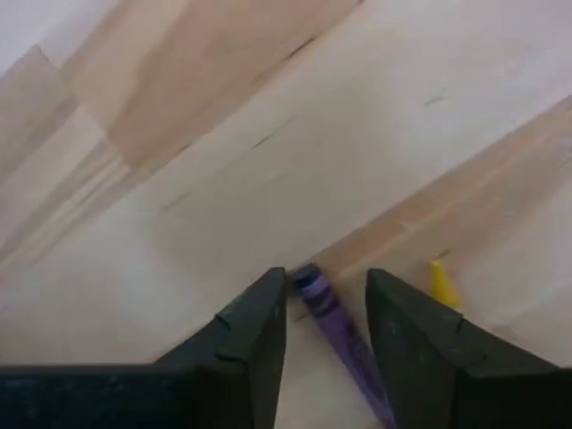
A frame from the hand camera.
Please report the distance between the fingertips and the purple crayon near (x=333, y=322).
0.010 meters.

